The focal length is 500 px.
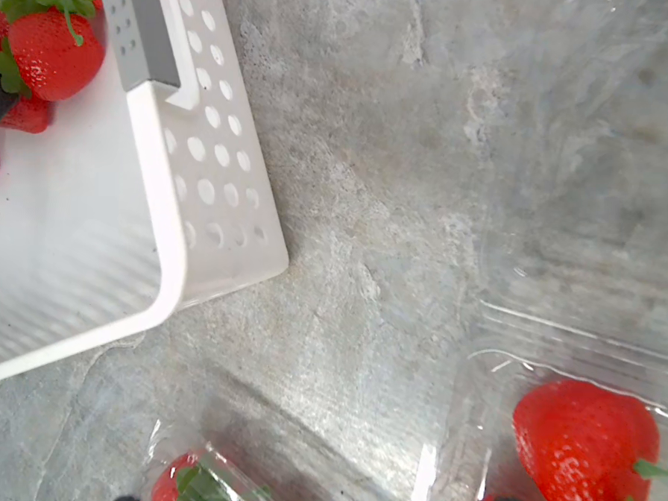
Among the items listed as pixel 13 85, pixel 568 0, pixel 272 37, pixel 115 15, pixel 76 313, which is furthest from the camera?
pixel 76 313

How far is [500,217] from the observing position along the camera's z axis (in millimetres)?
185

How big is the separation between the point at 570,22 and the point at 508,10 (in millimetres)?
22

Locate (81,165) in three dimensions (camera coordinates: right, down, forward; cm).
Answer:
(-14.3, -4.5, 28.0)

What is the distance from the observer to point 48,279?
29.6 centimetres

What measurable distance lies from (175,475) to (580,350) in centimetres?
16.4

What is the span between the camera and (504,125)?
18.3 centimetres

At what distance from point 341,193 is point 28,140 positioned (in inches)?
8.30

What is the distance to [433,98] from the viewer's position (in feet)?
0.64

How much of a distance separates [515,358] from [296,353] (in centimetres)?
9.2

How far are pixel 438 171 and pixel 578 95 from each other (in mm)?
53

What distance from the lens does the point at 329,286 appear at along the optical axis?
0.22 m

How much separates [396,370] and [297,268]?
5.9 cm

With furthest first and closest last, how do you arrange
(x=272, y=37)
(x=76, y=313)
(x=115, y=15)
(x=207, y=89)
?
(x=76, y=313) → (x=272, y=37) → (x=207, y=89) → (x=115, y=15)

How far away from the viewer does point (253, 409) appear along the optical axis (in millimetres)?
236

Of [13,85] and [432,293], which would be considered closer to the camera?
[432,293]

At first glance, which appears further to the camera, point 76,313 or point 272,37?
point 76,313

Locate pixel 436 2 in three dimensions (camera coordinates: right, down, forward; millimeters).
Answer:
(39, -89, 191)

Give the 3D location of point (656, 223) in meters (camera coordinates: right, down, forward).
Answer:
(0.104, -0.008, 0.164)

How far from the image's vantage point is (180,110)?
16.9cm

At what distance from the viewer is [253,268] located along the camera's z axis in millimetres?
191

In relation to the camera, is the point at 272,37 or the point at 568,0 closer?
the point at 568,0

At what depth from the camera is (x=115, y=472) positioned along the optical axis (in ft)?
0.91
